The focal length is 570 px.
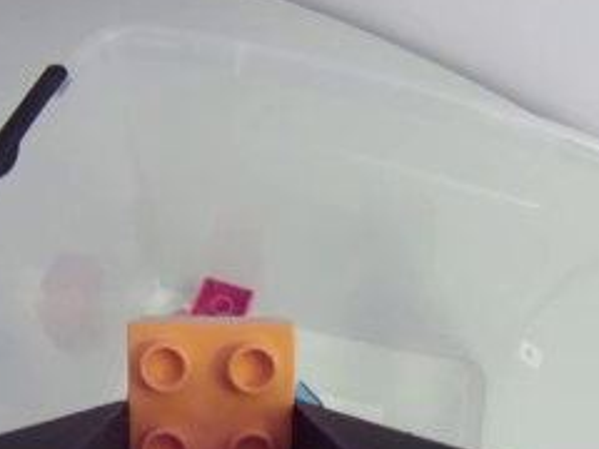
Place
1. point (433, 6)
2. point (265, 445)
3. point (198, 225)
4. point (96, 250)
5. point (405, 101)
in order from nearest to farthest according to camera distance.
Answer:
point (265, 445), point (405, 101), point (96, 250), point (198, 225), point (433, 6)

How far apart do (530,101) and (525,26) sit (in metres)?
0.083

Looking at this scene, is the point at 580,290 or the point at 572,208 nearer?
the point at 572,208

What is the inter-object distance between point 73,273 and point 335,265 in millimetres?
141

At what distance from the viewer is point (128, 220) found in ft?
0.985

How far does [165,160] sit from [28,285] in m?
0.100

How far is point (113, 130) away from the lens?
0.844 feet

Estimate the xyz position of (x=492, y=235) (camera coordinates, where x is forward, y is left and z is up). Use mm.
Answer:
(275, -98, -4)

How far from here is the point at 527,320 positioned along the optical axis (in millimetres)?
315

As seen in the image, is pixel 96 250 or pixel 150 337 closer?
pixel 150 337

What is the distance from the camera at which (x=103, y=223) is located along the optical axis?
27.0 cm

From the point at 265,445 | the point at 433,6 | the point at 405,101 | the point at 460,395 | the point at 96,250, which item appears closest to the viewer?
the point at 265,445

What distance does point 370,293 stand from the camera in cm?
32.4

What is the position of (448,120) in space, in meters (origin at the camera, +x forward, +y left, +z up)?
(0.238, -0.065, 0.045)

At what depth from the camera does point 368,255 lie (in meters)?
0.303

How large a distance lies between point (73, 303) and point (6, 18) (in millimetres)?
449

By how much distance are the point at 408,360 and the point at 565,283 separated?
0.381ft

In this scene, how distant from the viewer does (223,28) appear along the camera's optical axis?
55.5cm

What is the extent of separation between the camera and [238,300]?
0.337 meters

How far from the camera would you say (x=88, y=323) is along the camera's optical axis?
0.899 feet

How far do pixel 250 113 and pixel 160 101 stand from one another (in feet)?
0.139

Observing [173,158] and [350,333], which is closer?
[173,158]

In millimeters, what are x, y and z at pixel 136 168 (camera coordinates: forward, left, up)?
(284, 84, 30)
